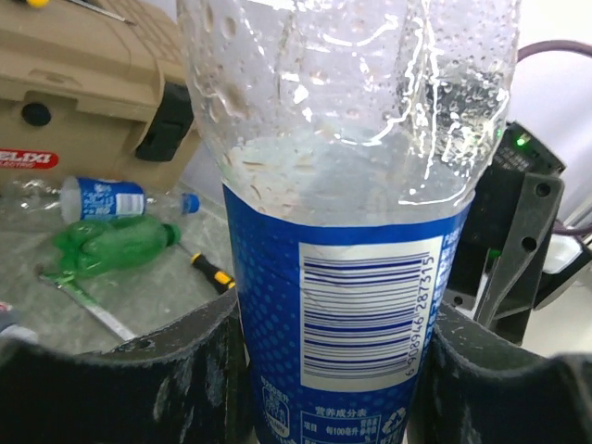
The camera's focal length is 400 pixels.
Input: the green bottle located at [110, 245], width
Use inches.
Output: 2 in
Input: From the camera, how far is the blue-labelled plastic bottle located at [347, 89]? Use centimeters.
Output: 6 cm
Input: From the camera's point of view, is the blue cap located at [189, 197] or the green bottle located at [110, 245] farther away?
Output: The blue cap
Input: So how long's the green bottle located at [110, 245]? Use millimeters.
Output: 146 mm
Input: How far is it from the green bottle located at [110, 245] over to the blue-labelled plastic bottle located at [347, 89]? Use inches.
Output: 18 in
